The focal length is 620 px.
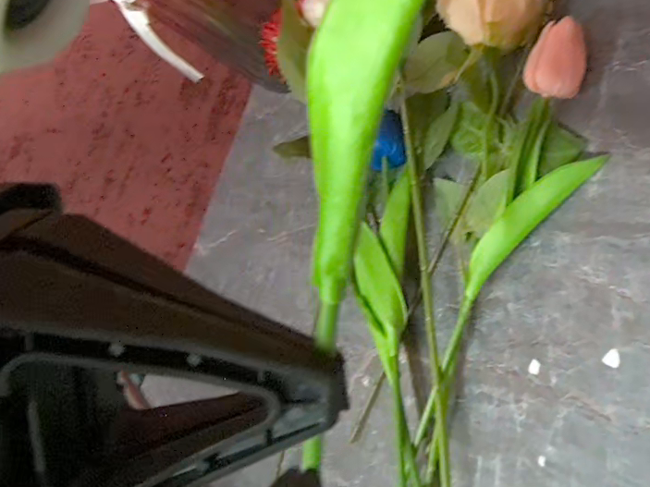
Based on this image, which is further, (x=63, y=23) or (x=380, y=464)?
(x=380, y=464)

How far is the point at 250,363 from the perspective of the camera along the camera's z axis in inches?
6.00

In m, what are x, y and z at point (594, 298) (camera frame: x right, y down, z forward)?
(0.142, 0.028, 0.311)

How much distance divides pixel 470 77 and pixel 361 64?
0.923 ft

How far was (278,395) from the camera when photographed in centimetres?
15.7

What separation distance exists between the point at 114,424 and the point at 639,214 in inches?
9.68

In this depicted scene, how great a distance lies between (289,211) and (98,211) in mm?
252

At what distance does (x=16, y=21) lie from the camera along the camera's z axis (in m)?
0.139

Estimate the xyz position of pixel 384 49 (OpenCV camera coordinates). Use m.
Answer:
(0.012, -0.036, 0.120)

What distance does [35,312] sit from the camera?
0.145 meters

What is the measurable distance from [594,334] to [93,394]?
23.3cm

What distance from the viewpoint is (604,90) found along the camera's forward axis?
12.87 inches

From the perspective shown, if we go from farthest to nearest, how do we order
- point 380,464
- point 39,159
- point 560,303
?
point 39,159, point 380,464, point 560,303

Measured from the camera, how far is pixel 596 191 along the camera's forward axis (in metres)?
0.320

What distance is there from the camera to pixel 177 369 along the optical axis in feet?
0.502

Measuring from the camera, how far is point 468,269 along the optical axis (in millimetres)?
365

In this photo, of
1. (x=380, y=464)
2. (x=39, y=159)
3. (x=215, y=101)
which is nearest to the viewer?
(x=380, y=464)

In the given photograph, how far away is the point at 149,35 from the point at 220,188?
0.191 metres

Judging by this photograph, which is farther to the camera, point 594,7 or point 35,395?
point 594,7

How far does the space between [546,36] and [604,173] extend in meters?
0.081

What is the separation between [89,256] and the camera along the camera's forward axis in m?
0.164

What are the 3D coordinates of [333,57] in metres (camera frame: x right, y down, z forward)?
(0.002, -0.036, 0.129)

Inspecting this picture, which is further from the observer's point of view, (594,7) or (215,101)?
(215,101)
